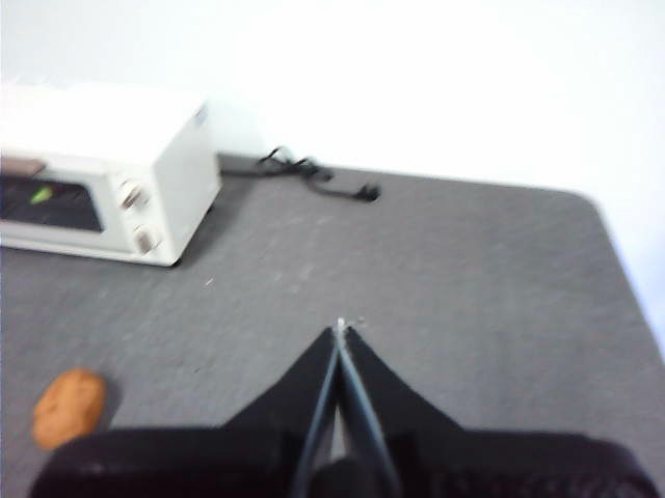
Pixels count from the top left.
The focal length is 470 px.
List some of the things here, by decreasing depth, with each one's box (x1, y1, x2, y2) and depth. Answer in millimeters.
black power cord: [221, 146, 380, 202]; 951 mm
white toaster oven: [0, 83, 221, 266]; 594 mm

